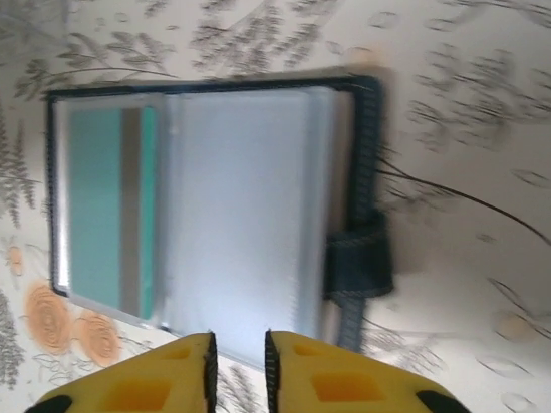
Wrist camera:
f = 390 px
Question: In a horizontally flipped copy of this image, which side of the teal card at [103, 211] would the strap at [360, 261] be on, left or right?
Answer: Left.

Question: If I crop a thin strip at a time from the left side, which of the teal card at [103, 211] or the strap at [360, 261] stays in the picture longer?
Answer: The strap.

Question: In a depth map coloured red for near and blue for far, would the strap at [360, 261] be bluer than the teal card at [103, 211]?
Answer: No.

